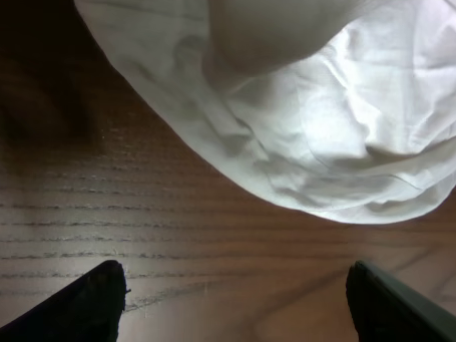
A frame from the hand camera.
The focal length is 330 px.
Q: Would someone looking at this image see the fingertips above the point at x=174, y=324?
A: Yes
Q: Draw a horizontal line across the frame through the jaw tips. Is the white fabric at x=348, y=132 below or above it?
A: Above
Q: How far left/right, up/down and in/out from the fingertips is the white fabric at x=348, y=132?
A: Right: 6.1 cm; up: 0.8 cm; forward: 9.7 cm
